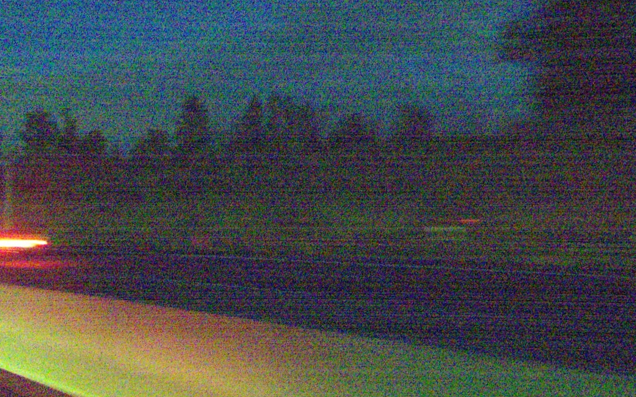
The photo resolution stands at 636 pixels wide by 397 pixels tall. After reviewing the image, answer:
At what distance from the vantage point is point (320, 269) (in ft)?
61.1

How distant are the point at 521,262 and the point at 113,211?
121 ft

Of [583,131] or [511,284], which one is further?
[583,131]

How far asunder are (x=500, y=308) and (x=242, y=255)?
17.5 m

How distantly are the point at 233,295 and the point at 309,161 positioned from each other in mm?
26922

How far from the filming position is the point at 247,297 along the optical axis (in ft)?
38.7

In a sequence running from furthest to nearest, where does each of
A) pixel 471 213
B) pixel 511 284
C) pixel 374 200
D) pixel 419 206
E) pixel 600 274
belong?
pixel 374 200 → pixel 419 206 → pixel 471 213 → pixel 600 274 → pixel 511 284

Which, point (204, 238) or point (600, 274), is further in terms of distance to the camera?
point (204, 238)

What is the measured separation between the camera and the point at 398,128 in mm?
51455

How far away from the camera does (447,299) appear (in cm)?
1126

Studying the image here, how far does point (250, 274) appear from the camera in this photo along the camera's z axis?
17180mm

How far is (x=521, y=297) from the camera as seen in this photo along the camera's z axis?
11.4 meters

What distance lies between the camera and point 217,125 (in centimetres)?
7413

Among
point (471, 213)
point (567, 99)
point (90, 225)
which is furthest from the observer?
point (90, 225)

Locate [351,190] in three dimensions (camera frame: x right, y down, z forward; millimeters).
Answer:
(1997, -426, 34417)

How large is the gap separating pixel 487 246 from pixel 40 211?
4948 centimetres

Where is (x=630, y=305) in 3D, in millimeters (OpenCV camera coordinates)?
(5453, 1838, 10200)

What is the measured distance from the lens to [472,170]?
102 feet

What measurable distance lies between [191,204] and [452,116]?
30.8 meters

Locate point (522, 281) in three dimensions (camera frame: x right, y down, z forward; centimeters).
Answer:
(502, 199, 1423)

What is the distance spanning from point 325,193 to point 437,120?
24.4m

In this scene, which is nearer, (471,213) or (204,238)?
(471,213)

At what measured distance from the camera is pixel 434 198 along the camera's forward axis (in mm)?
29851
